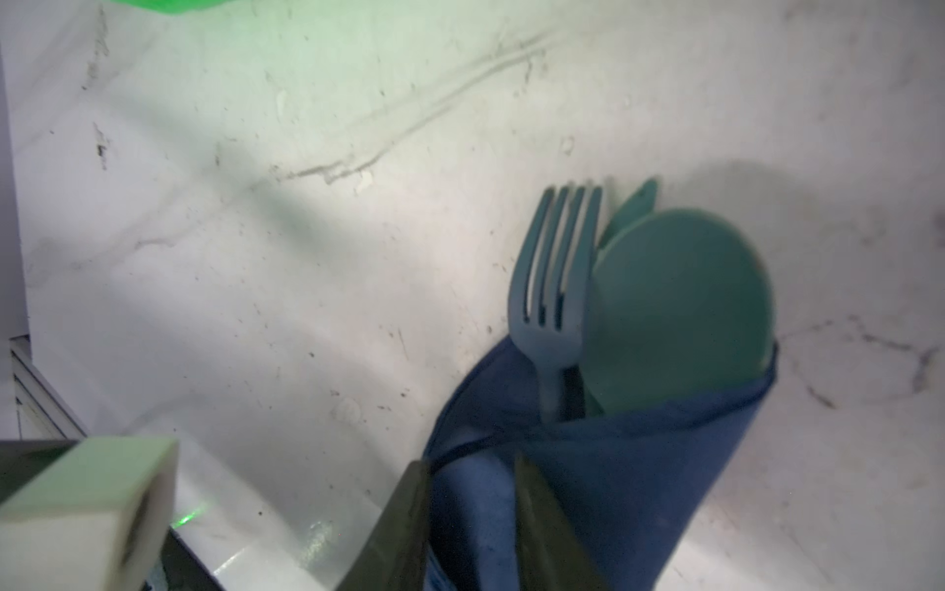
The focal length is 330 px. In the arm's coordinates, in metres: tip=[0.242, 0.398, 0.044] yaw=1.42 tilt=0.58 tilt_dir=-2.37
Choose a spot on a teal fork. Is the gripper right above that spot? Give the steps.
Teal fork: pixel (556, 276)
Where the gripper would land: (465, 472)
Offset right in the picture: about 0.021 m
Offset up in the picture: about 0.053 m
Picture right, in the arm's axes = (cos(yaw), sin(yaw)) = (cos(1.42), sin(1.42)) = (0.150, 0.989)
Picture up, in the arm's axes = (-sin(yaw), cos(yaw)) = (-0.989, 0.150)
Move = offset right * picture right + offset up * picture up = 0.021 * (0.150, 0.989) + 0.053 * (-0.989, 0.150) = (-0.049, 0.029) m
Target = tip + move = (0.242, 0.398) + (-0.049, 0.029) = (0.193, 0.427) m
Distance to move = sqrt((-0.049)^2 + 0.029^2) = 0.057 m
Lined up (within 0.02 m)? 0.057 >= 0.02, so no
